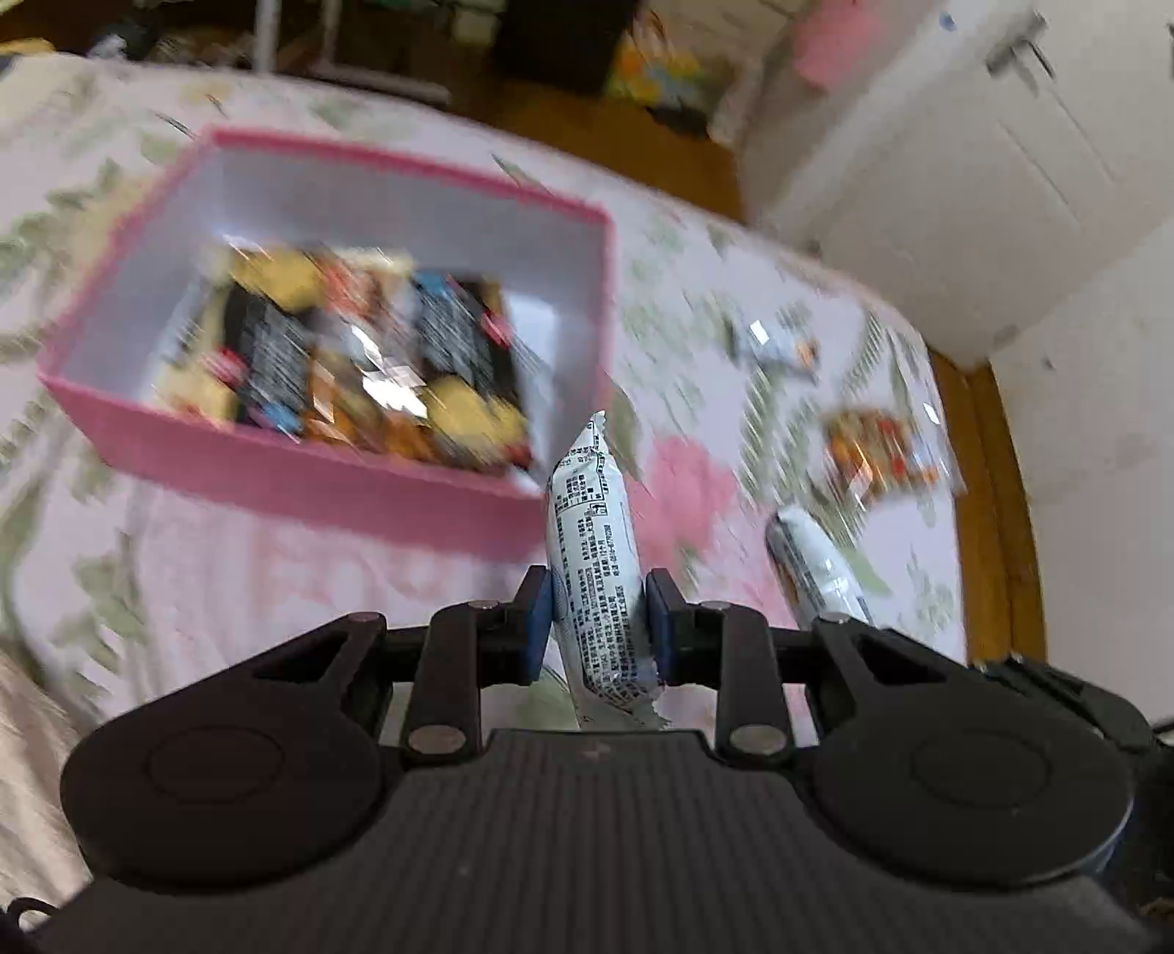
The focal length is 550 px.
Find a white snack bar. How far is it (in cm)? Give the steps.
Position in the image: (596, 558)
Edge pixels: (553, 581), (639, 568)
Span in pixels = √((639 - 553)² + (581 - 568)²) = 87 px
Physical span ≈ 2.4 cm
Depth = focal length · physical span / span in pixels = 550 · 2.4 / 87 = 15.2 cm
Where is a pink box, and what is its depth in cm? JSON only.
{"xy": [294, 478], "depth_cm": 22.7}
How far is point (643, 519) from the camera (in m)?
0.36
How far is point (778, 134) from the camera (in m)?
1.31
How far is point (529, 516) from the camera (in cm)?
24.8
